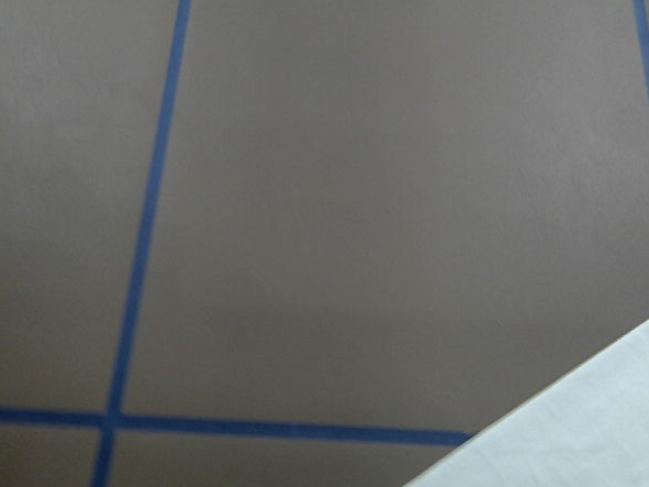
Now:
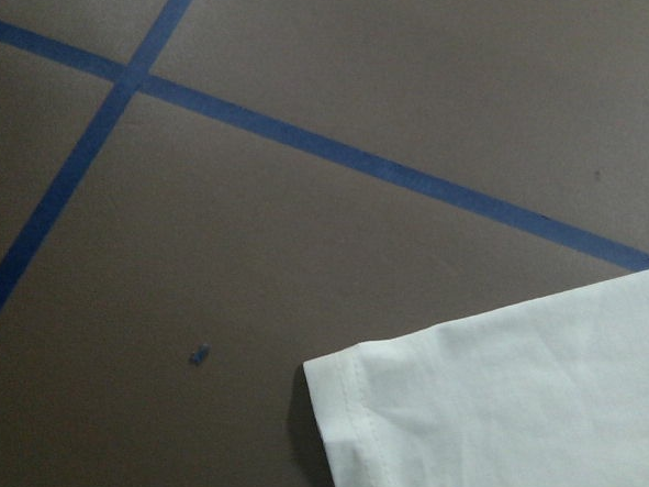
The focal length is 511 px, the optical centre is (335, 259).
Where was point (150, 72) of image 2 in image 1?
[122, 411]
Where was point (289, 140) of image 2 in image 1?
[227, 431]
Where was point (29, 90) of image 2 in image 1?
[44, 454]
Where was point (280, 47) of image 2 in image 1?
[201, 362]
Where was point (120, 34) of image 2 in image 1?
[90, 388]
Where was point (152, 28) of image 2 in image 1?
[110, 376]
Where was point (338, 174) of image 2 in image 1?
[265, 445]
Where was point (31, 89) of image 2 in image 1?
[45, 452]
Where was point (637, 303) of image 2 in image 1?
[463, 471]
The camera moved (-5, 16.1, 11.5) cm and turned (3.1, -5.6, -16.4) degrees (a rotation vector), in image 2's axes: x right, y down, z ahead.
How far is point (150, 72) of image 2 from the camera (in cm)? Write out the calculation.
In image 1: (122, 411)
Lens distortion: small
With the camera's turn undone = (122, 411) rotated by (-3.1, 5.6, 16.4) degrees = (139, 376)
Shift in y = 376 − 72 = 304 px
Pixels from centre = 376 − 259 = 117 px
Depth = (focal length × move down − pixels from centre × move ahead) ÷ shift = (511 × 16.1 − 117 × 11.5) ÷ 304 = (8227.1 − 1345.5) ÷ 304 = 6881.6 ÷ 304 = 22.6 cm
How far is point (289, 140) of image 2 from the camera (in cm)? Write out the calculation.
In image 1: (227, 431)
Lens distortion: small
With the camera's turn undone = (227, 431) rotated by (-3.1, 5.6, 16.4) degrees = (228, 427)
Shift in y = 427 − 140 = 287 px
Pixels from centre = 427 − 259 = 168 px
Depth = (focal length × move down − pixels from centre × move ahead) ÷ shift = (511 × 16.1 − 168 × 11.5) ÷ 287 = (8227.1 − 1932) ÷ 287 = 6295.1 ÷ 287 = 21.9 cm
